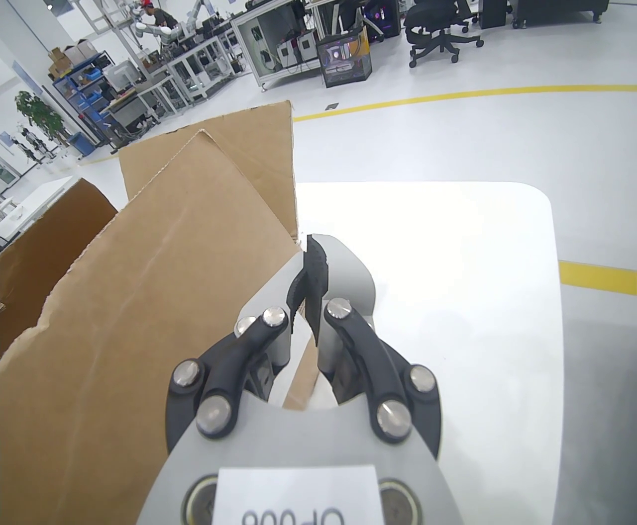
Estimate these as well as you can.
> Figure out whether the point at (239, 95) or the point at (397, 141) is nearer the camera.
The point at (397, 141)
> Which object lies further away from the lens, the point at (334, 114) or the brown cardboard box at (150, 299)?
The point at (334, 114)
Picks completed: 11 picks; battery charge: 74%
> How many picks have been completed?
11 picks have been completed.
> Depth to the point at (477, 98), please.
1.6 metres
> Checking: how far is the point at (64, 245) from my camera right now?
0.3 metres
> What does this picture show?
A grey and black robot gripper is held over a white table beside an open cardboard box, with a workshop-like room in the background.
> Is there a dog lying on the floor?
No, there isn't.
